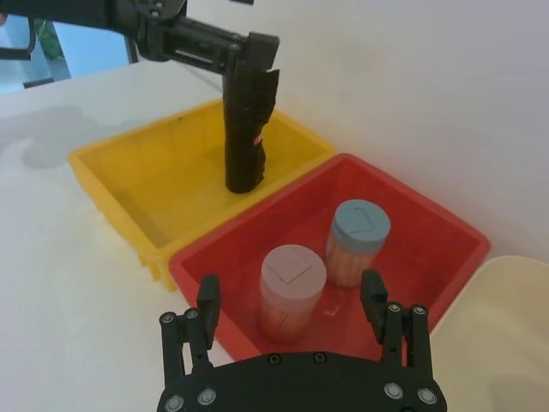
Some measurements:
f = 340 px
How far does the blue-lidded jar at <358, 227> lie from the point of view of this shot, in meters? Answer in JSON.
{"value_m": 0.292}

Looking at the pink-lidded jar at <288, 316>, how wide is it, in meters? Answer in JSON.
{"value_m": 0.048}

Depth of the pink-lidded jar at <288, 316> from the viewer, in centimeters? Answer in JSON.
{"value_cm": 25.8}

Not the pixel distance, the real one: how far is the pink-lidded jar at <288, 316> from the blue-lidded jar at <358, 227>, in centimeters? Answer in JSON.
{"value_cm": 9.7}

